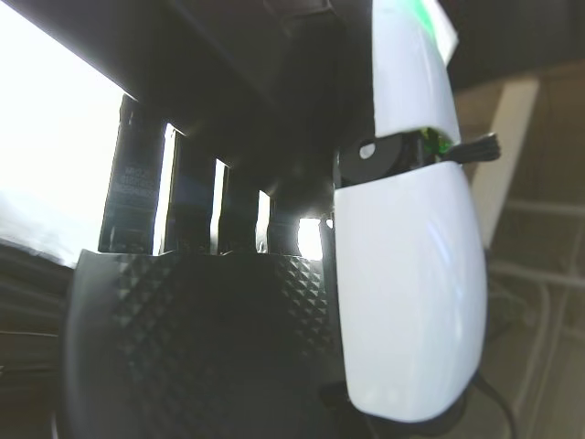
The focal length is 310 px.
> What's the z-distance of the point at (496, 358) from the camera?
1.83 metres.
> Is the point at (543, 412) out past 0.73 metres from the camera?
Yes.
> distance from camera to the point at (493, 332)?
1.88 metres.
> Estimate the distance that separates the point at (543, 412) and the point at (493, 332).
0.49 metres.
> How far back from the lens is the point at (439, 14)?
0.62 metres.
> how far the point at (501, 355) from the point at (497, 365)
0.07 metres.
